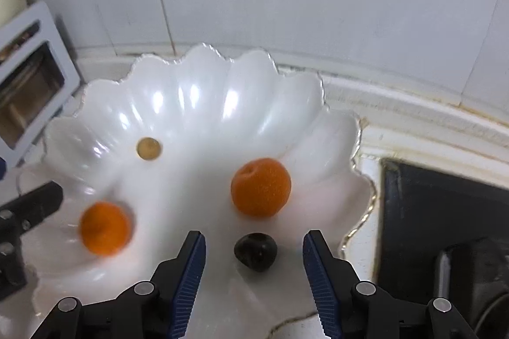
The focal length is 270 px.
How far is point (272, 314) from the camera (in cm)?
13.5
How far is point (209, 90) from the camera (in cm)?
26.9
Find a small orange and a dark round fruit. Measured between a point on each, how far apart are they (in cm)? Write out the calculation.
Small orange: at (261, 188), depth: about 19.0 cm
Dark round fruit: at (256, 249), depth: about 17.5 cm
Gap across the image: about 4.1 cm
Depth gap = 19.0 - 17.5 = 1.5 cm
Straight-line distance = sqrt(gap across the image^2 + depth gap^2) = sqrt(4.1^2 + 1.5^2) = 4.4 cm
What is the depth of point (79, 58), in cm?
34.6
